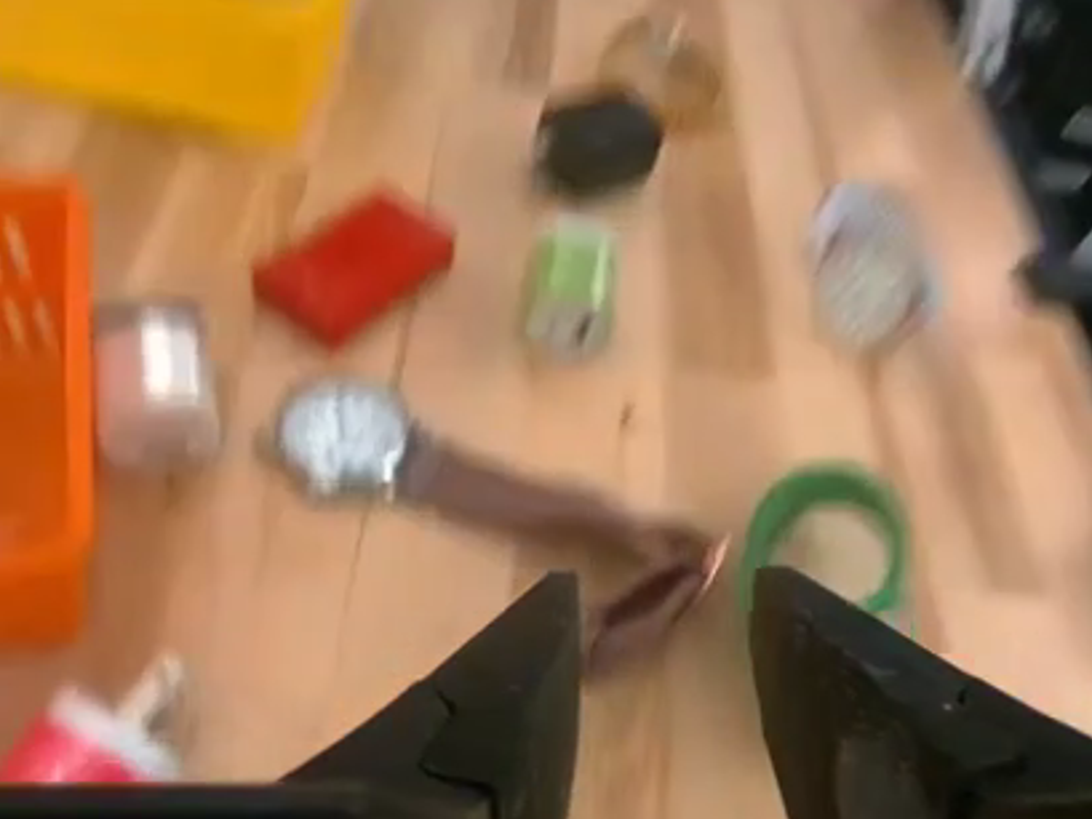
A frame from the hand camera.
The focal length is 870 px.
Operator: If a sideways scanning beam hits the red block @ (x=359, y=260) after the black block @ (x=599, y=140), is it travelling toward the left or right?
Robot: left
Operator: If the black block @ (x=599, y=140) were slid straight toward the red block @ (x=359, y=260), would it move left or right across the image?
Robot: left
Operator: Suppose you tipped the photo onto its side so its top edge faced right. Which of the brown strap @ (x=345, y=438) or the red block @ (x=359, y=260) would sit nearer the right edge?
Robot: the red block
